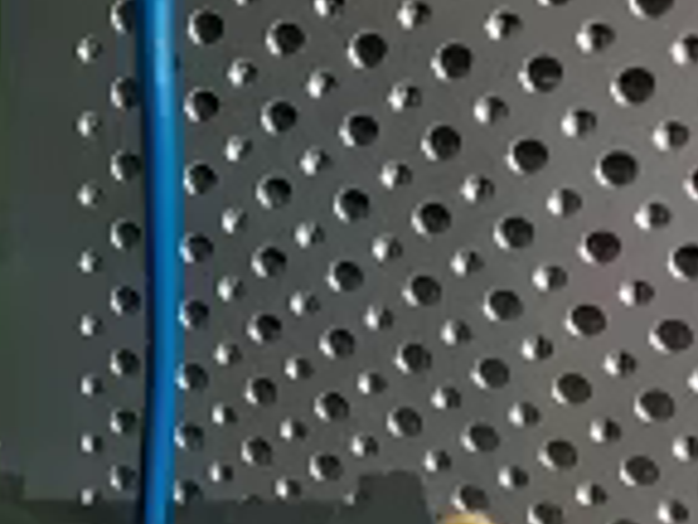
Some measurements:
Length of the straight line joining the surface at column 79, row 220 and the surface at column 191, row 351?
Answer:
about 4.8 cm
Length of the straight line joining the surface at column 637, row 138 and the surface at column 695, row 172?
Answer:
about 1.6 cm
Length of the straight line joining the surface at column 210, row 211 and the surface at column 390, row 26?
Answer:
about 6.9 cm
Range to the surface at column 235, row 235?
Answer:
about 38.1 cm
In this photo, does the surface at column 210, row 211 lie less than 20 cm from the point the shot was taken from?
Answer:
no
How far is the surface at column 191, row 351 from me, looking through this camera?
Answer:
about 40.0 cm
